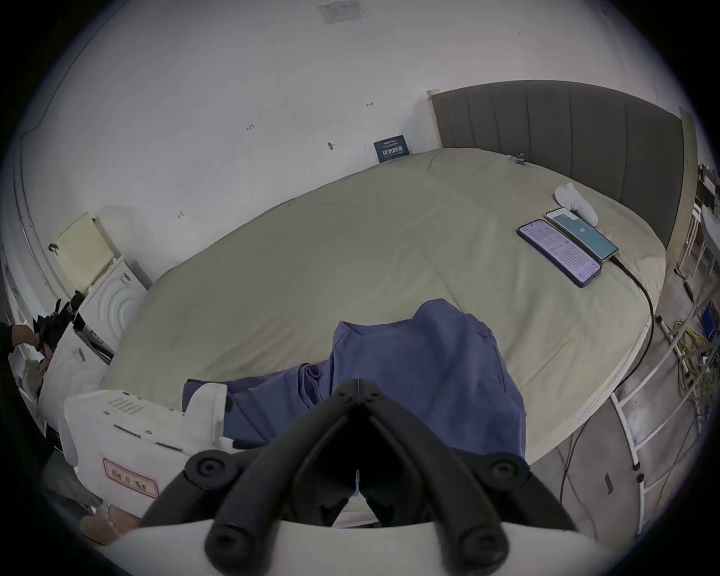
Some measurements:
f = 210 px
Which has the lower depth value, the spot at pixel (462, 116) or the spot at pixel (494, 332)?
The spot at pixel (494, 332).
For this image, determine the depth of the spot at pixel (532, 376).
Approx. 160 mm.
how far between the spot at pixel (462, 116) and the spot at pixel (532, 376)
Approx. 988 mm.
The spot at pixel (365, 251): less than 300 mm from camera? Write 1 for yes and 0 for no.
0
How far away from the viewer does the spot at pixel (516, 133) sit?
Approx. 432 mm.
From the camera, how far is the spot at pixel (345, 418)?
Approx. 72 mm.
